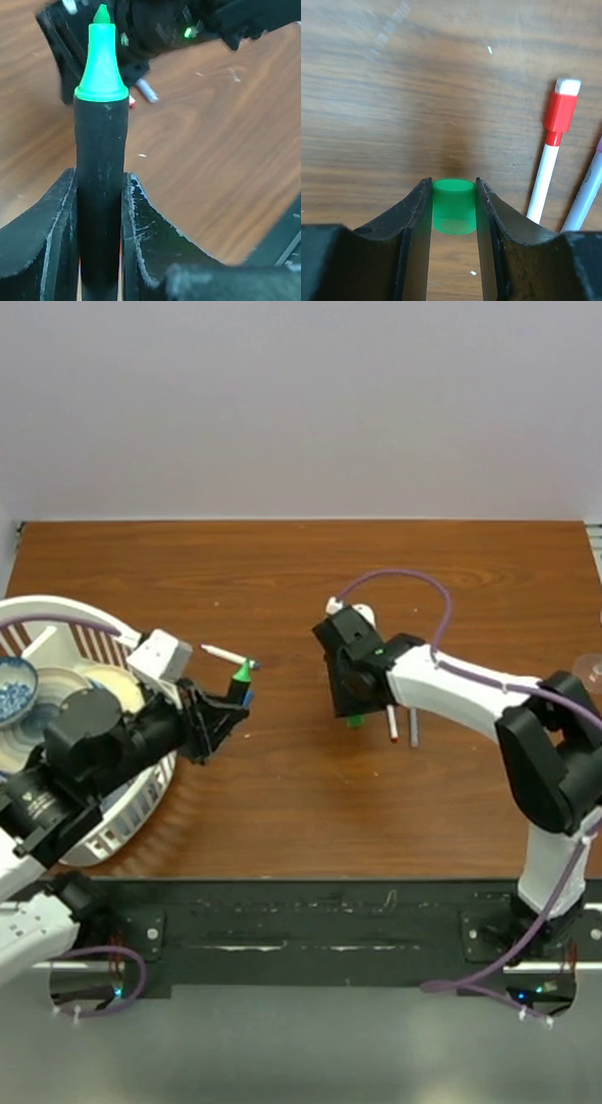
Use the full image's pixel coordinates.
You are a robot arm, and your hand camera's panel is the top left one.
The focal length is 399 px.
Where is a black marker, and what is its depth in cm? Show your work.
Location: (100, 162)
Edges: (77, 162), (123, 162)
Size in the image = 123 - 77 = 46 px
Actual size ~ 1.4 cm
Depth = focal length * actual size / size in the image = 399 * 1.4 / 46 = 12.1 cm
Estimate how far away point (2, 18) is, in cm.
48.8
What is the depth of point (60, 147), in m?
0.43
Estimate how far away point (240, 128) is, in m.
0.53
